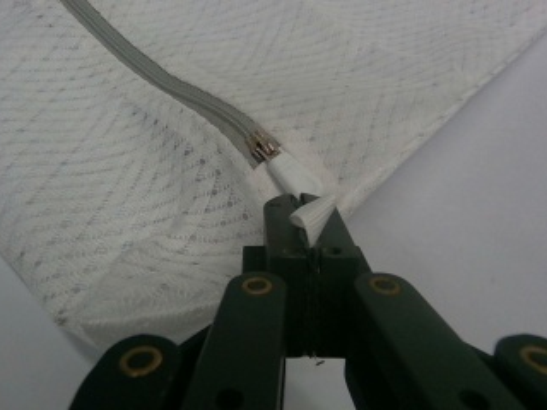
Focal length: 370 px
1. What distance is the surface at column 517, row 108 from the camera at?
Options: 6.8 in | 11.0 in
6.8 in
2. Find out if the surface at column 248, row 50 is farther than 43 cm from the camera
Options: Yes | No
No
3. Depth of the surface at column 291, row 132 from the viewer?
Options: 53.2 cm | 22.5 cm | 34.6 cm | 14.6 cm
14.6 cm
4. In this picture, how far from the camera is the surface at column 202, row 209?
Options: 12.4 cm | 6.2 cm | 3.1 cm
12.4 cm
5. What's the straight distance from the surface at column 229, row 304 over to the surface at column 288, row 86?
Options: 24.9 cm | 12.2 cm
12.2 cm
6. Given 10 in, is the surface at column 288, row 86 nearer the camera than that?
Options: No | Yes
Yes
